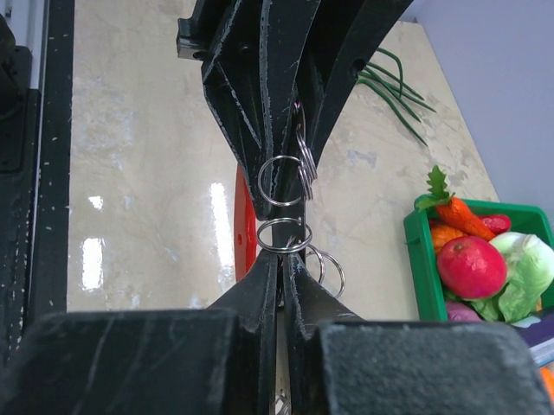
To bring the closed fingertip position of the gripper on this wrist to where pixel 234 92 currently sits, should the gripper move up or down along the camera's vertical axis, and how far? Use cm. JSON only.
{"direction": "up", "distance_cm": 7.5}

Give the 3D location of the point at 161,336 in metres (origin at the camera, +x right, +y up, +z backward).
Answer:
(-0.012, -0.012, -0.033)

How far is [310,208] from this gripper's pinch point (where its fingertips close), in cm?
36.8

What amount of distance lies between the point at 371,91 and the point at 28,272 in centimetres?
61.0

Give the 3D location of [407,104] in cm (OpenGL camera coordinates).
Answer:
(23.9, 21.1, -65.7)

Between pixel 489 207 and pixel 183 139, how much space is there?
1.584 ft

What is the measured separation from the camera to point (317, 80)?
149 millimetres

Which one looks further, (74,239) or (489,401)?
(74,239)

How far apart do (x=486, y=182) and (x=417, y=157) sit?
149 mm

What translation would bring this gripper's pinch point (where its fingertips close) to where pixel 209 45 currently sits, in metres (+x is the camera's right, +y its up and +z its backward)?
(-0.035, 0.101, -0.019)

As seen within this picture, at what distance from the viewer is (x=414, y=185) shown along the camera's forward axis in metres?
0.586

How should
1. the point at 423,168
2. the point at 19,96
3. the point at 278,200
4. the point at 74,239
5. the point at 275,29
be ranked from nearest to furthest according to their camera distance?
the point at 275,29 → the point at 278,200 → the point at 74,239 → the point at 19,96 → the point at 423,168

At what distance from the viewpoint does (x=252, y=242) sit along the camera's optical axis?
0.195m

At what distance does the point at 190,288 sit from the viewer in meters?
0.426

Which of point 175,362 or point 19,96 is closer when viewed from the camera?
point 175,362

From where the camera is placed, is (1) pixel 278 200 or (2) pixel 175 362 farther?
(1) pixel 278 200

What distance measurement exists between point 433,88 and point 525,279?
1.419 ft

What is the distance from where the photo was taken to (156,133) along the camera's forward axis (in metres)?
0.494

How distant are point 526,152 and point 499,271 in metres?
0.290

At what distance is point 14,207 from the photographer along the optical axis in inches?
15.92

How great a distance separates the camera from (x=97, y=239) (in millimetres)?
419

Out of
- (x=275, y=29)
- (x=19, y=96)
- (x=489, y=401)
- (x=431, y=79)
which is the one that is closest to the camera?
(x=489, y=401)

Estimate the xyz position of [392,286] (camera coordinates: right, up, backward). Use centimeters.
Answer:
(16.0, -10.9, -50.2)

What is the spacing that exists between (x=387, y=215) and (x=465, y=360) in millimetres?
538

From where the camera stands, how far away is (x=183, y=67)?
55.2 centimetres

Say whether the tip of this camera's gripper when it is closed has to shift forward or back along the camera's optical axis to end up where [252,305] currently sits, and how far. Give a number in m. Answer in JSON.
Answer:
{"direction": "back", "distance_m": 0.067}

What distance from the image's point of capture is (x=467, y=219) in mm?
485
